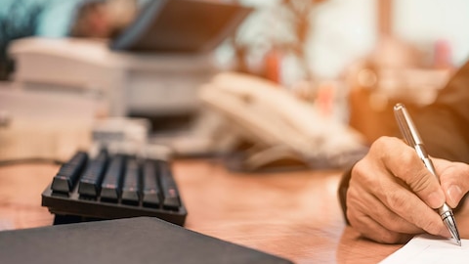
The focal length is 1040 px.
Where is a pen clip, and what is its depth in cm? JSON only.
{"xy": [406, 125], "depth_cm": 85.1}
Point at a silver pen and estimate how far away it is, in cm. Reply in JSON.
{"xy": [425, 158], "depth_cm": 82.5}
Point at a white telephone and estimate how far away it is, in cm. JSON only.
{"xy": [279, 123], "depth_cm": 132.3}
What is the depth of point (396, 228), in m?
0.809
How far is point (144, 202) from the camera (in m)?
0.836
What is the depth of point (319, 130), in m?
1.332
